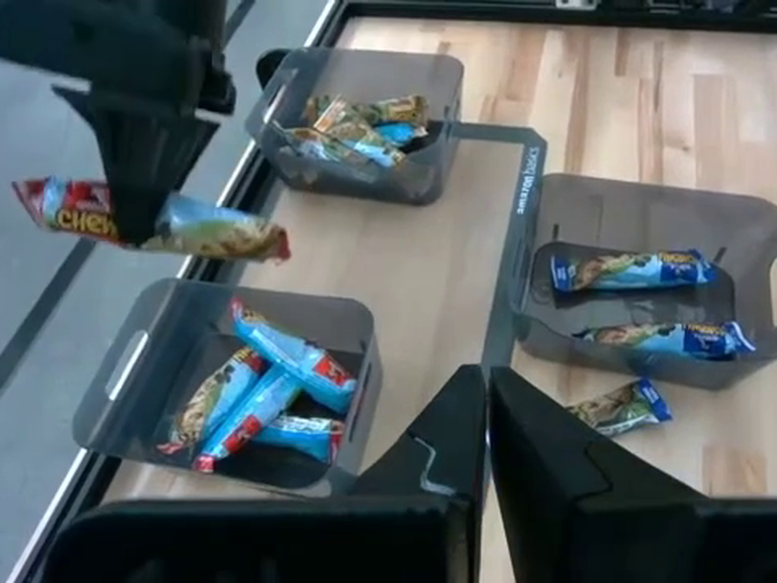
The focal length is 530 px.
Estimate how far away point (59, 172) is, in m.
1.83
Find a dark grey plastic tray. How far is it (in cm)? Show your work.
Position in the image: (596, 216)
Edge pixels: (645, 375), (669, 189)
Apparent size = √((669 - 645)² + (375 - 189)²) = 188 px
Physical size ≈ 15.2 cm
Distance from the camera = focal length × physical size / apparent size = 530 × 15.2 / 188 = 42.9 cm
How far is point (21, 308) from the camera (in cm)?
154.7
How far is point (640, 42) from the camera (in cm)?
62.9
